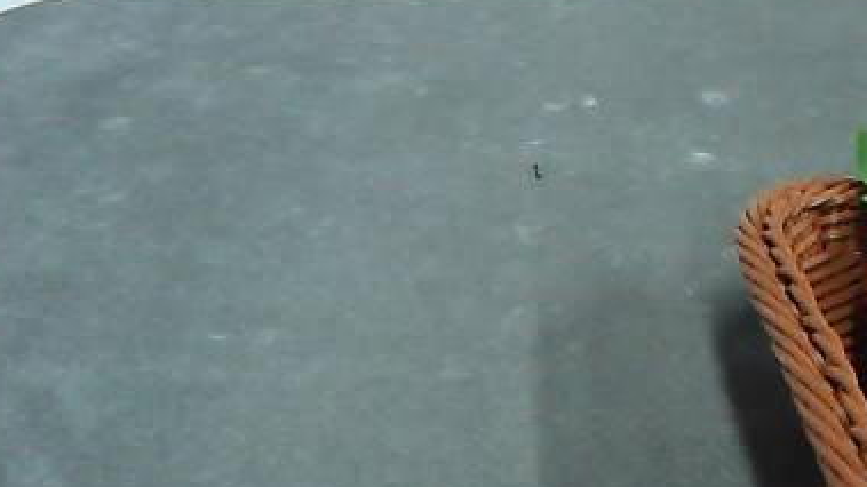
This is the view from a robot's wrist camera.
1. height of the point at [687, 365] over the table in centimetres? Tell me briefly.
Measured up from the table, the point at [687, 365] is at 0.0 cm.
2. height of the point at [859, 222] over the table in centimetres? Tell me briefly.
The point at [859, 222] is 5.7 cm above the table.
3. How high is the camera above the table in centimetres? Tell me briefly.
The lens's height over the table is 21.2 cm.
